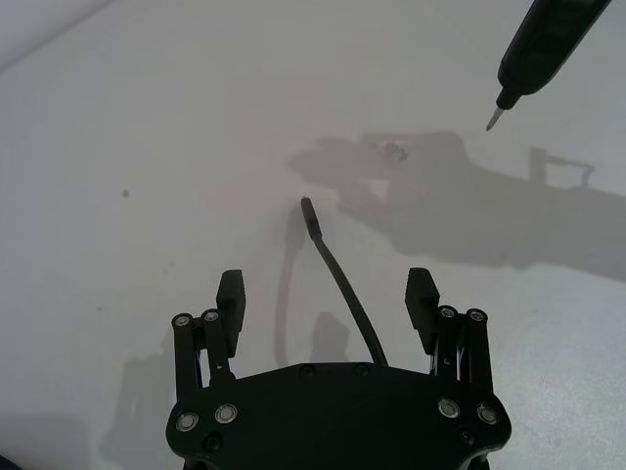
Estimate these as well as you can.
the spot at pixel x=329, y=165 camera depth ... 10.6 inches.
the spot at pixel x=331, y=440 camera range ... 3.8 inches.
farther target (the spot at pixel x=601, y=243, the spot at pixel x=281, y=420) ... The spot at pixel x=601, y=243.
further back: the spot at pixel x=394, y=169 or the spot at pixel x=130, y=321 ... The spot at pixel x=394, y=169.
